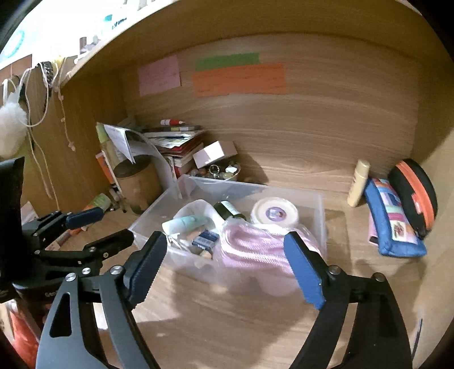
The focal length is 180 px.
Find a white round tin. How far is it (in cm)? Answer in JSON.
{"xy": [274, 213], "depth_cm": 23.5}
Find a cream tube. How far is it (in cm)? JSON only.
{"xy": [359, 182], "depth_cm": 26.8}
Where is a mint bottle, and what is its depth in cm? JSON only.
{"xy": [187, 221], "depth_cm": 25.0}
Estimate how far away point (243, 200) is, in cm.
31.5
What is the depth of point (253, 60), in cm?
27.3
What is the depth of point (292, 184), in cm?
39.0
